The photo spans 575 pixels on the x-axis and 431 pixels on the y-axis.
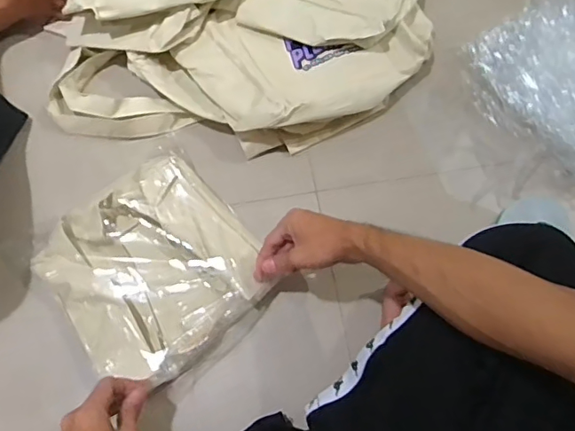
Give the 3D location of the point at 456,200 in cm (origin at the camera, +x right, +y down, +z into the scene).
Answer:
(24.3, -2.1, 73.1)

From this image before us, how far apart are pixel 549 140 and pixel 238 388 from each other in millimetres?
549

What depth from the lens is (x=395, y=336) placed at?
54.6 centimetres

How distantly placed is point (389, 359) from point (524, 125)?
419mm

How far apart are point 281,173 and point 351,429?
0.37 m

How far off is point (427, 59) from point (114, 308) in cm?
59.6

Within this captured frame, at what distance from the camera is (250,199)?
2.461ft

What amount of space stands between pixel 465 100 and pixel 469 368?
0.44 m

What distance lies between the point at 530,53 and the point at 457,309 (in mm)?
481

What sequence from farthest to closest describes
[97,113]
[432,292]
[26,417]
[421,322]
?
[97,113]
[26,417]
[421,322]
[432,292]

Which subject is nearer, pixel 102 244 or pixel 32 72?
pixel 102 244

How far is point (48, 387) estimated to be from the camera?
2.139 feet

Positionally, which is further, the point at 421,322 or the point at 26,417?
the point at 26,417

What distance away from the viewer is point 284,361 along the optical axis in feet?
2.17

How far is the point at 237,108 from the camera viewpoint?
0.72m

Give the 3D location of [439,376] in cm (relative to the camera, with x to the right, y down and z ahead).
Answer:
(15.4, 16.2, 51.3)

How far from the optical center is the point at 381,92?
761mm

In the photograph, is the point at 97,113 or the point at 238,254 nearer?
the point at 238,254

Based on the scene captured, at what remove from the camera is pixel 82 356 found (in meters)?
0.66

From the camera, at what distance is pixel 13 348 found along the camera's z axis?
2.191 feet

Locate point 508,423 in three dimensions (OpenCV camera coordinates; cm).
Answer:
(20.4, 19.2, 46.7)

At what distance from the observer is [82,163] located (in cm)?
77.1

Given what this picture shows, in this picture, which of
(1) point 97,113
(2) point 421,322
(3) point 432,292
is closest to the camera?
(3) point 432,292
